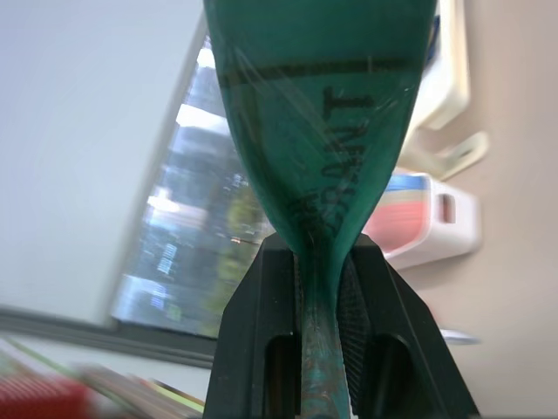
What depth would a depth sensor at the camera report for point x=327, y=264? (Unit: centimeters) Around 7.5 centimetres.
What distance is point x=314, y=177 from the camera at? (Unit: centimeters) 7.3 centimetres, roughly.
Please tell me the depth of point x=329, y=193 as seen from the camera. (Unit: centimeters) Around 7.3 centimetres.
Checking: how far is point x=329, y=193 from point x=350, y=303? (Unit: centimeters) That's roughly 2.4 centimetres.
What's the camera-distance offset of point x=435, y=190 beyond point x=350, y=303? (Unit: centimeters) Roughly 34.3 centimetres farther from the camera.
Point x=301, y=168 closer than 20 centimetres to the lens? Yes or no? yes
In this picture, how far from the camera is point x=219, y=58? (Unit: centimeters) It's about 7.1 centimetres away.
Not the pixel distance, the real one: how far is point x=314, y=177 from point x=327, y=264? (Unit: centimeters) Somewhere around 1.9 centimetres.
